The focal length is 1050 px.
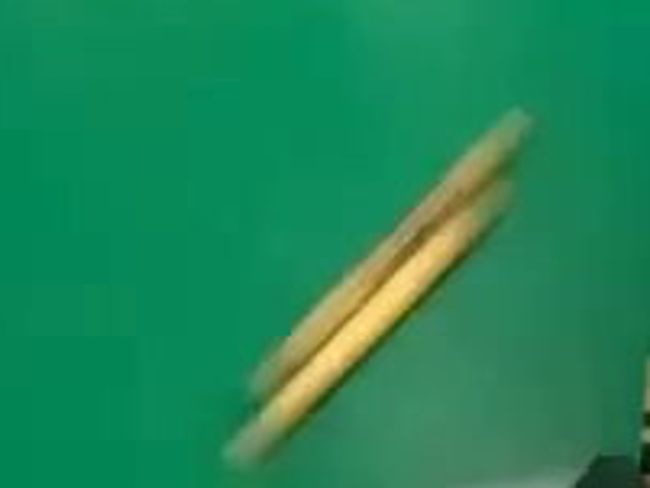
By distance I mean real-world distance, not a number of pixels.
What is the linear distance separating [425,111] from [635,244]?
68mm

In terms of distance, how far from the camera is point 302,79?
0.304 meters

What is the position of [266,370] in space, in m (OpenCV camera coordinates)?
(-0.014, 0.033, 0.282)

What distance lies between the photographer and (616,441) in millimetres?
242

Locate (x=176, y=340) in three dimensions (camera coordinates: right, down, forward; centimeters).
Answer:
(-3.7, 2.6, 29.6)

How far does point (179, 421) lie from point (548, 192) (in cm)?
11.3

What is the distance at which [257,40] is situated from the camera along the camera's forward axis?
31.3 cm

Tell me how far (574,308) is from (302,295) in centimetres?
7.2

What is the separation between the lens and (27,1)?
347 millimetres

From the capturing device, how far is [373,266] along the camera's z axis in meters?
0.275

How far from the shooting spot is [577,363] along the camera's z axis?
0.252 metres

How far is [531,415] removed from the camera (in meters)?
0.253

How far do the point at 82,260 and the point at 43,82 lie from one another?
0.186 feet

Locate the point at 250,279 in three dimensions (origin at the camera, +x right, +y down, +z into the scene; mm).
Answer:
(-18, 10, 293)

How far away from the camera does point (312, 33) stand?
0.307 metres

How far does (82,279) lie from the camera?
31.3 centimetres
